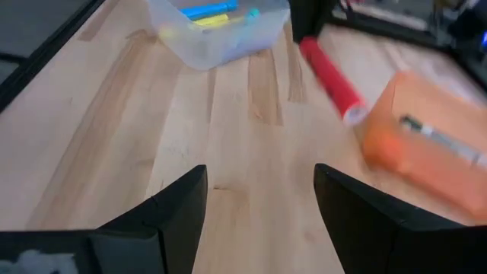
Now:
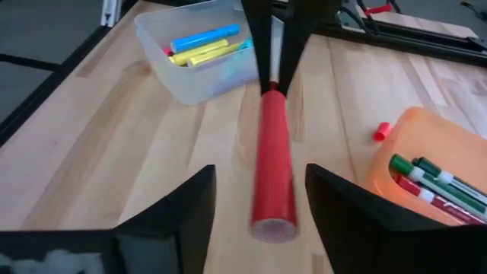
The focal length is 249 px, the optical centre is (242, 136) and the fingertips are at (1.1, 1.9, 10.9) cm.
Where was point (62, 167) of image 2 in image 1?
[84, 121]
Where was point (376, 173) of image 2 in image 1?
[377, 127]
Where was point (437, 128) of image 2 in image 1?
[424, 90]
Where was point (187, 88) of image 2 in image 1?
[200, 52]
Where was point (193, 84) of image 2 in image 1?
[206, 48]
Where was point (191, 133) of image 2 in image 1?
[207, 94]
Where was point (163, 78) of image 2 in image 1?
[171, 45]
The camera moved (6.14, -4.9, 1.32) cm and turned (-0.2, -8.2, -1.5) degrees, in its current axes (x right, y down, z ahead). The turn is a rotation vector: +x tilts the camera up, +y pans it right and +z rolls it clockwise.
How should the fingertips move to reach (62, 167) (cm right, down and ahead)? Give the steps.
Same point in image 1: (84, 121)
Lens distortion: small
Corrected for the turn = (84, 121) rotated by (0.2, 8.2, 1.5) degrees = (130, 118)
Disparity in x = 130 − 62 = 68 px
Pixels from centre = 130 − 242 = -112 px
Depth = (focal length × move right − pixels from centre × move ahead) ÷ disparity = (249 × 6.14 − (-112) × 1.32) ÷ 68 = (1528.86 − (-147.84)) ÷ 68 = 1676.7 ÷ 68 = 24.7 cm
Right of the camera ≈ -18.1 cm
Down from the camera ≈ 3.1 cm
From the fingertips = (right, down, depth) − fingertips = (-18.1, 3.1, 24.7) − (1.1, 1.9, 10.9) = (-19.2, 1.2, 13.8) cm
Would closing now pinch that exact spot? no
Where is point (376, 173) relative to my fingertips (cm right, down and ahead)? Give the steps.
Same point in image 1: (377, 127)
Lens distortion: small
Corrected for the turn = (377, 127) rotated by (0.2, 8.2, 1.5) degrees = (428, 130)
Disparity in x = 428 − 376 = 52 px
Pixels from centre = 428 − 242 = 186 px
Depth = (focal length × move right − pixels from centre × move ahead) ÷ disparity = (249 × 6.14 − 186 × 1.32) ÷ 52 = (1528.86 − 245.52) ÷ 52 = 1283.34 ÷ 52 = 24.7 cm
Right of the camera = (x − centre x) × depth ÷ focal length = (376 − 242) × 24.7 ÷ 249 = 13.3 cm
Down from the camera = (y − centre y) × depth ÷ focal length = (173 − 136) × 24.7 ÷ 249 = 3.7 cm
From the fingertips = (right, down, depth) − fingertips = (13.3, 3.7, 24.7) − (1.1, 1.9, 10.9) = (12.2, 1.8, 13.8) cm
Would closing now pinch that exact spot? no
